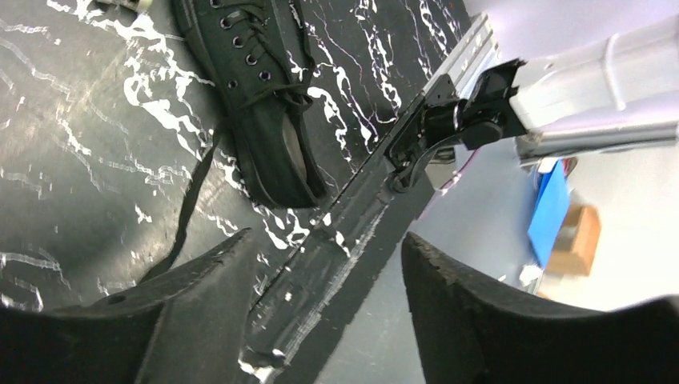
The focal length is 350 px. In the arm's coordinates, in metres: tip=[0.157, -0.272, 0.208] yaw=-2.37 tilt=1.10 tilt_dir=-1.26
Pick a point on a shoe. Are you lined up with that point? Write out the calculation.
Shoe: at (230, 28)
Going straight down, the gripper lands at: (182, 223)
Error right in the image ≈ 0.017 m
Error up in the image ≈ 0.157 m
Image right, in the arm's axes = (cos(yaw), sin(yaw)) = (cos(-2.37), sin(-2.37)) = (-0.717, -0.697)
Image up, in the arm's axes = (-sin(yaw), cos(yaw)) = (0.697, -0.717)
Move = error right × image right + error up × image up = 0.017 × (-0.717, -0.697) + 0.157 × (0.697, -0.717) = (0.097, -0.124) m
Goal = tip + move = (0.157, -0.272) + (0.097, -0.124) = (0.254, -0.396) m
Distance to move = √(0.097² + (-0.124)²) = 0.157 m
Lined up (within 0.02 m)? 0.157 ≥ 0.02, so no
